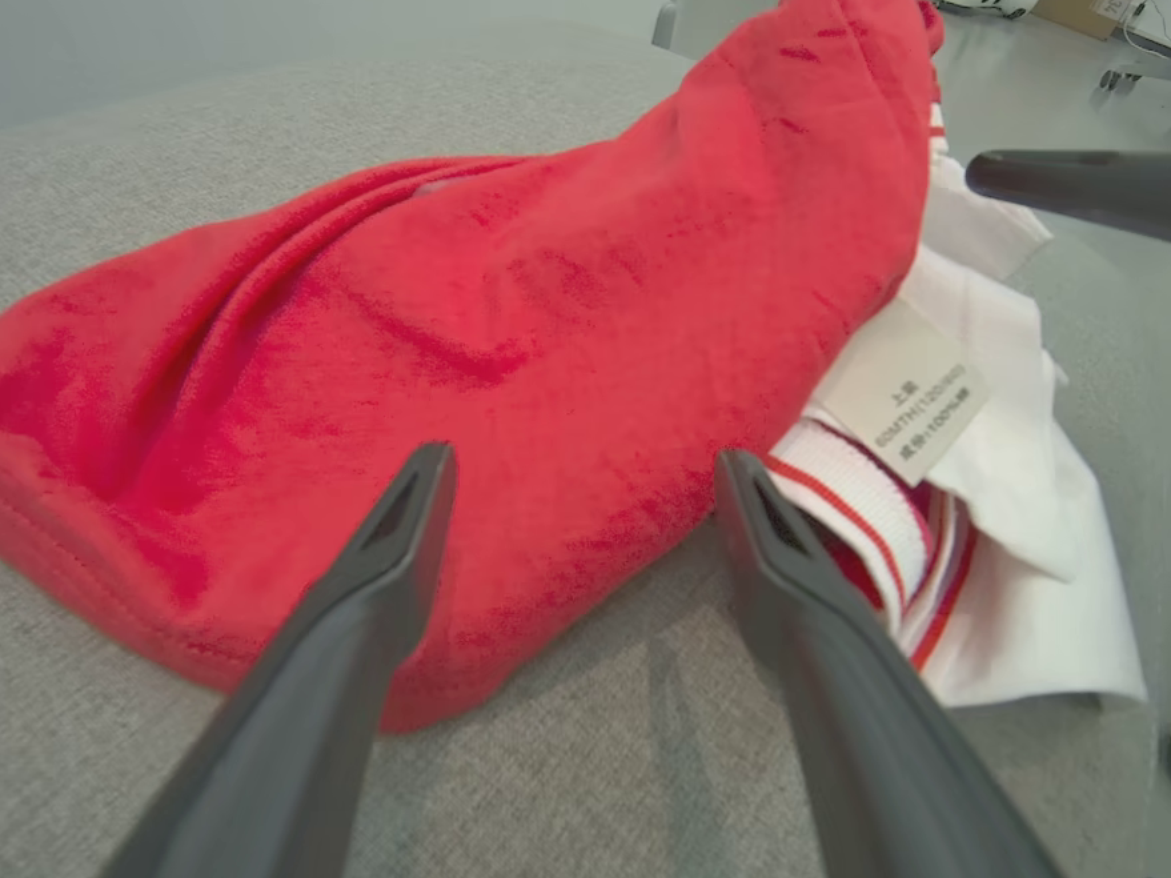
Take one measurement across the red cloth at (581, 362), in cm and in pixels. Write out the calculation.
Physical size: about 18.4 cm
Edge pixels: (43, 586), (920, 222)
Size in the image = sqrt((920 - 43)^2 + (586 - 222)^2) = 950 px
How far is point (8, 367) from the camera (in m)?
0.13
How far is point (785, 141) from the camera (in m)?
0.14
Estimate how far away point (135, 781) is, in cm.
10.6
